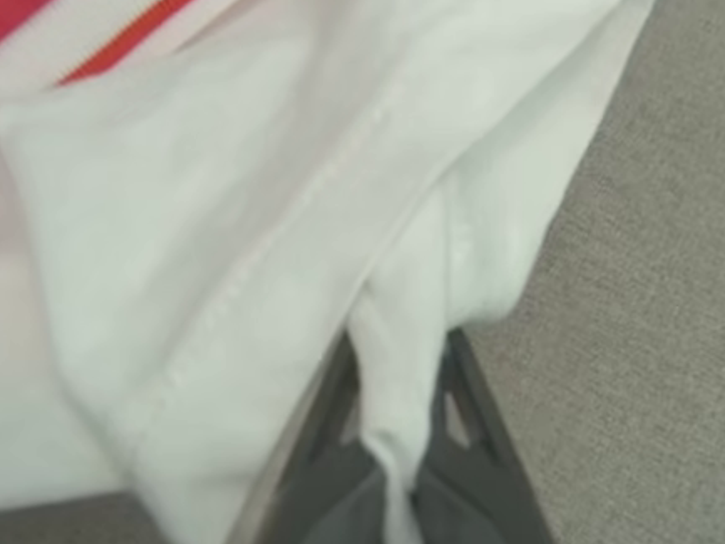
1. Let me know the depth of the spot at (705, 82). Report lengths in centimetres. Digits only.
28.7
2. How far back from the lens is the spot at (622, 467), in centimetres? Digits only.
20.9
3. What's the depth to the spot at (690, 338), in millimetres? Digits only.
230
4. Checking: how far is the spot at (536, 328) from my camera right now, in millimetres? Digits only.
224
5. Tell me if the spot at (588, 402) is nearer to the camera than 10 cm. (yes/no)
no
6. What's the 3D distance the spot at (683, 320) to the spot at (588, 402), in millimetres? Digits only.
41
